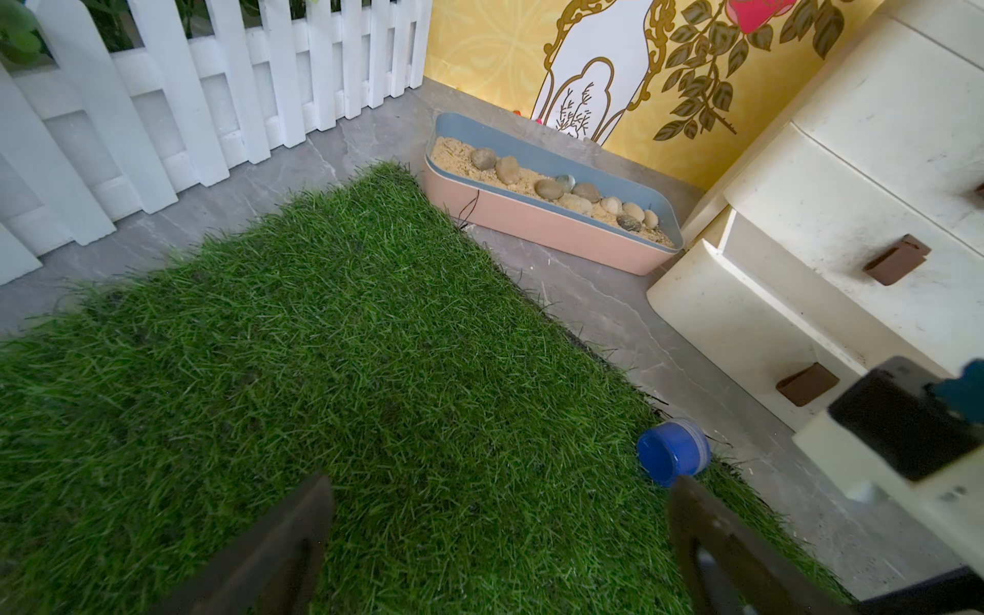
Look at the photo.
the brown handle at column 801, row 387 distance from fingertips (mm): 320
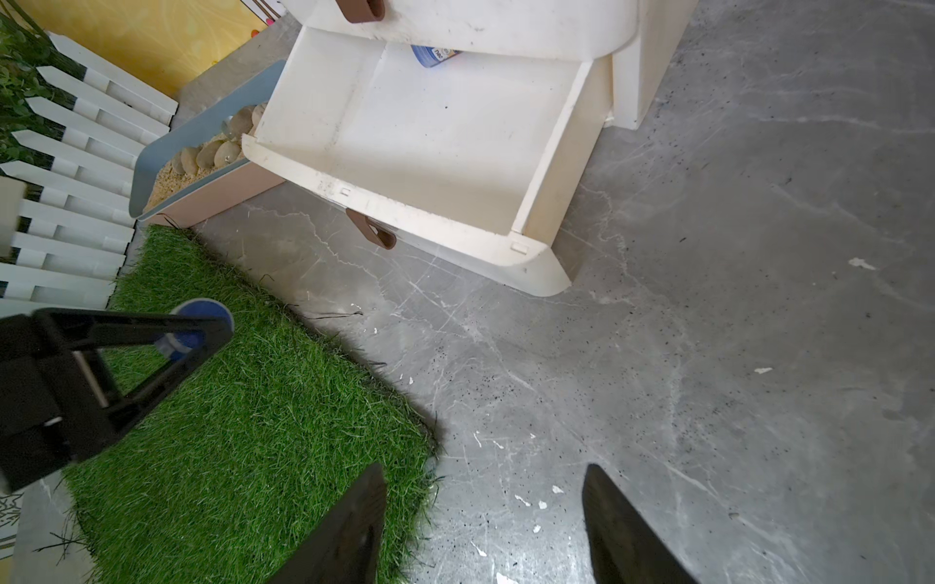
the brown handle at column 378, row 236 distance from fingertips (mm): 196
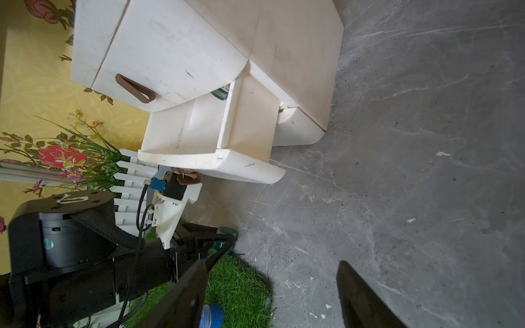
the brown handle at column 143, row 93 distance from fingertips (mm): 239
